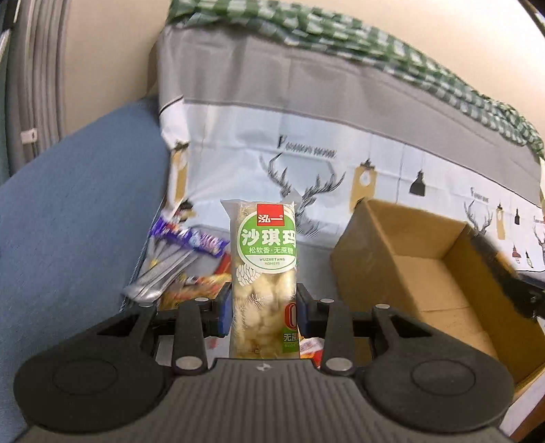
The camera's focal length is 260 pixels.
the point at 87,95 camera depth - 570 mm.
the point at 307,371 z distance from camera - 57 mm.
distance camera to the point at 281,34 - 433 mm.
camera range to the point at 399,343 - 63 mm.
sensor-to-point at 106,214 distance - 220 mm.
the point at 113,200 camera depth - 238 mm.
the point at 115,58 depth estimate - 529 mm.
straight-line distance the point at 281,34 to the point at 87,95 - 617 mm.
